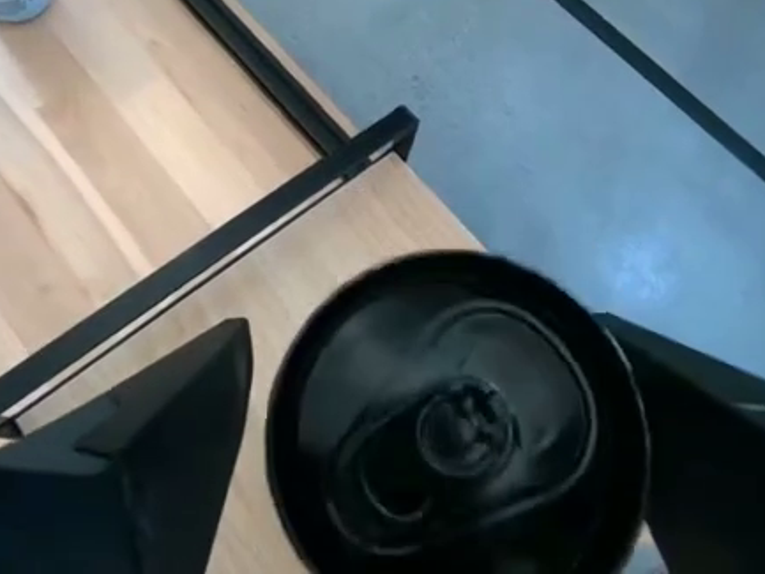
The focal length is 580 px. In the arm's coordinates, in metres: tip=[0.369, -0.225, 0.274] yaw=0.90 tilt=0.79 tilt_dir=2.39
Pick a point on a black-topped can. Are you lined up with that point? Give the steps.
Black-topped can: pixel (458, 415)
Spot straight below the gripper: (421, 354)
Gap right in the picture ≈ 0.002 m
Gap up in the picture ≈ -0.015 m
Picture right, in the arm's axes = (cos(yaw), sin(yaw)) = (cos(0.90), sin(0.90)) = (0.622, 0.783)
Picture up, in the arm's axes = (-sin(yaw), cos(yaw)) = (-0.783, 0.622)
Move = gap right × picture right + gap up × picture up = 0.002 × (0.622, 0.783) + (-0.015) × (-0.783, 0.622) = (0.013, -0.008) m
New position = tip + move = (0.369, -0.225) + (0.013, -0.008) = (0.382, -0.233) m
Length of the move = √(0.013² + (-0.008)²) = 0.015 m
Lined up (within 0.02 m)? 0.015 < 0.02, so yes
